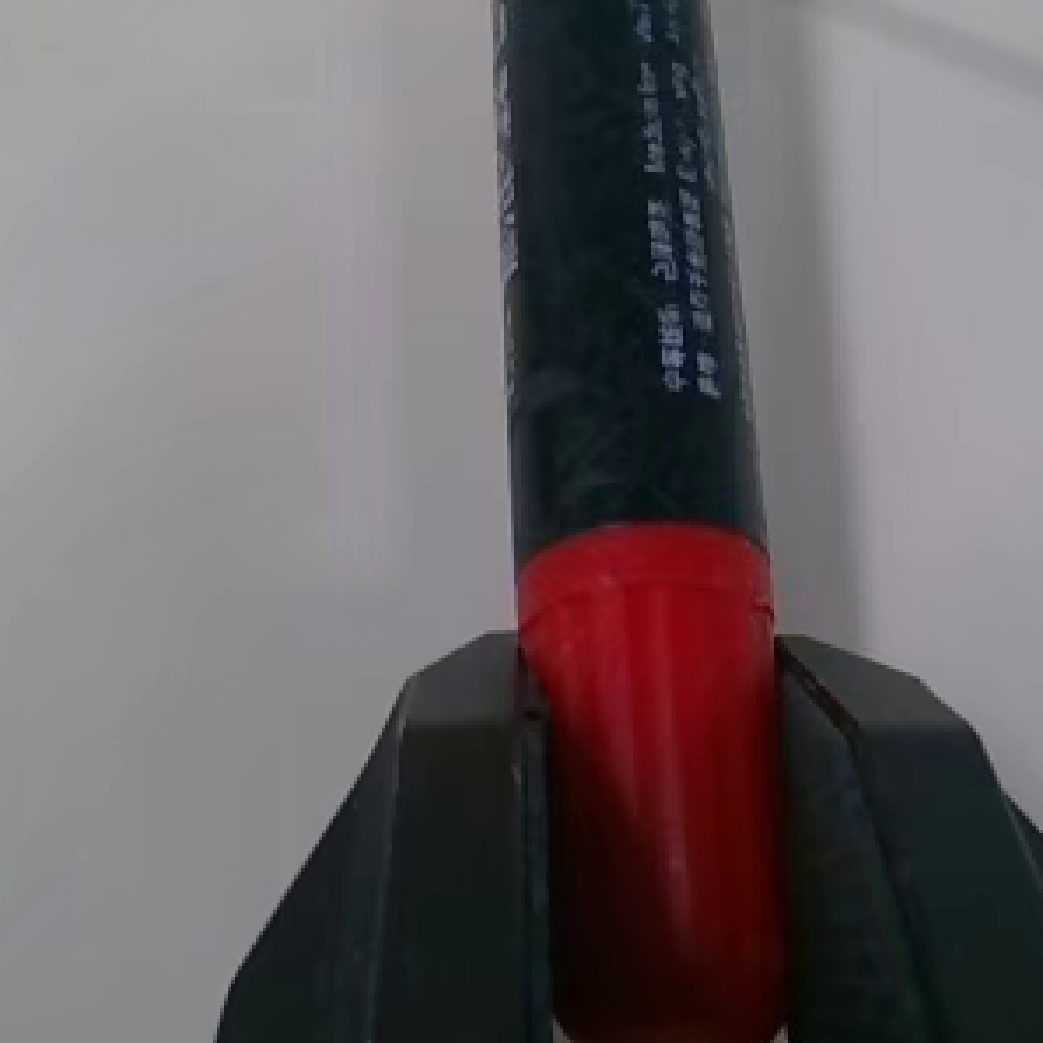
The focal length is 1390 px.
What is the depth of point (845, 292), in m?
0.13
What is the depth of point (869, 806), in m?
0.07
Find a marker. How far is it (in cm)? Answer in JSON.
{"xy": [642, 572], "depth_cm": 8.7}
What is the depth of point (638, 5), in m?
0.10
